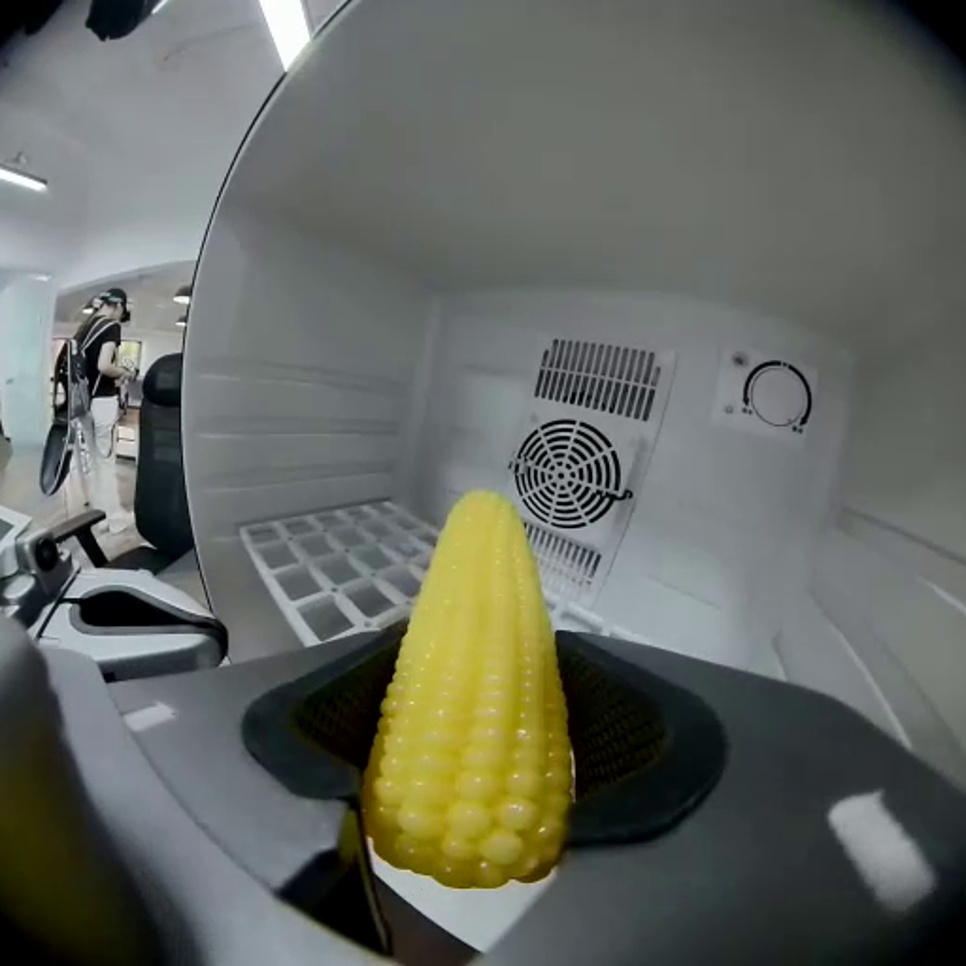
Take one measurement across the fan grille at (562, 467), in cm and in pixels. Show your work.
True size: about 9.0 cm
Edges: (534, 429), (599, 517)
Size in the image = sqrt((599 - 534)^2 + (517 - 429)^2) = 109 px
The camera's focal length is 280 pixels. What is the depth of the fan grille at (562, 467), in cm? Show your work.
Depth = focal length * true size / size in the image = 280 * 9.0 / 109 = 23.1 cm
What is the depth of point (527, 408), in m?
0.240
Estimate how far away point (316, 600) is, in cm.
14.0
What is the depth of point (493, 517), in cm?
11.1
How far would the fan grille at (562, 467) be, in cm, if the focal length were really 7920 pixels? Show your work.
Depth = focal length * true size / size in the image = 7920 * 9.0 / 109 = 653.9 cm
